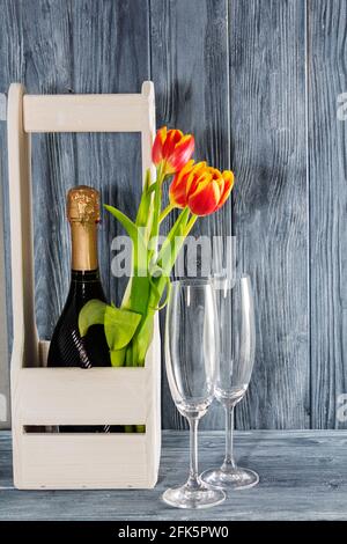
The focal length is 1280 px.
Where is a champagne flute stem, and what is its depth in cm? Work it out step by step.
Location: (193, 455)
Endpoints: (193, 418), (193, 489)
Size in the image = 489 - 418 = 71 px
Real size ≈ 7.1 cm
Depth = focal length * real size / size in the image = 1280 * 7.1 / 71 = 128.0 cm
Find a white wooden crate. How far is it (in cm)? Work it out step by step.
Location: (31, 352)
Endpoints: (63, 95), (80, 487)
Size in the image = sqrt((80 - 63)^2 + (487 - 95)^2) = 392 px
Real size ≈ 40.0 cm
Depth = focal length * real size / size in the image = 1280 * 40.0 / 392 = 130.6 cm
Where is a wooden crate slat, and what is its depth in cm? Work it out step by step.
Location: (83, 461)
Endpoints: (21, 461), (146, 461)
Size in the image = 146 - 21 = 125 px
Real size ≈ 12.7 cm
Depth = focal length * real size / size in the image = 1280 * 12.7 / 125 = 130.0 cm
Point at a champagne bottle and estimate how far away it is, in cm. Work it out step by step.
Location: (80, 294)
Endpoints: (78, 431), (82, 185)
Size in the image = sqrt((82 - 78)^2 + (431 - 185)^2) = 246 px
Real size ≈ 26.4 cm
Depth = focal length * real size / size in the image = 1280 * 26.4 / 246 = 137.4 cm
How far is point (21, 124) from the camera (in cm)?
133.2
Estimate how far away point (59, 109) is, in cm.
133.1
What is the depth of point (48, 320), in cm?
148.4
